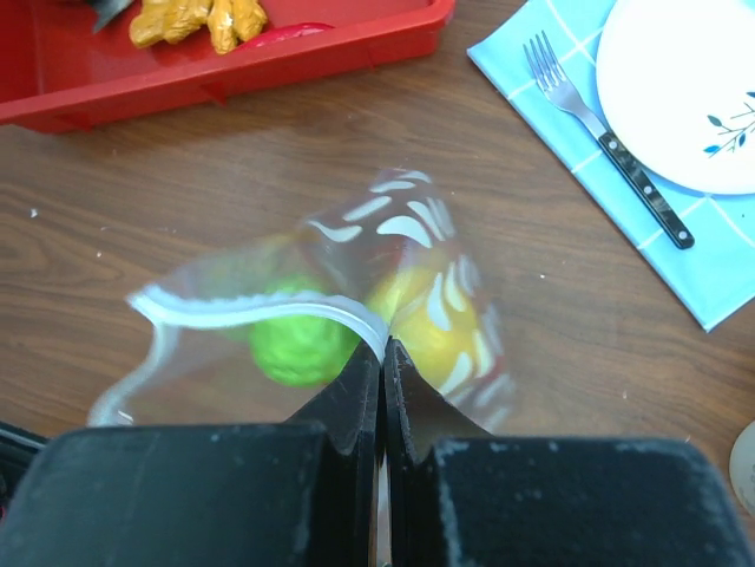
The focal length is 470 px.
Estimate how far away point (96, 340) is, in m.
0.462
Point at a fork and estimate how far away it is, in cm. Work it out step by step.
Location: (551, 79)
Edges: (530, 44), (680, 249)
Apparent size = sqrt((680 - 530)**2 + (249 - 44)**2) = 254 px
Real size ~ 21.0 cm
Depth = focal length * real size / apparent size = 470 * 21.0 / 254 = 38.9 cm
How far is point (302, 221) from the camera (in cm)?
43.1
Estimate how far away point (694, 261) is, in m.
0.375
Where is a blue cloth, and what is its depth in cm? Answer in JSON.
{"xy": [711, 277], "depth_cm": 37.3}
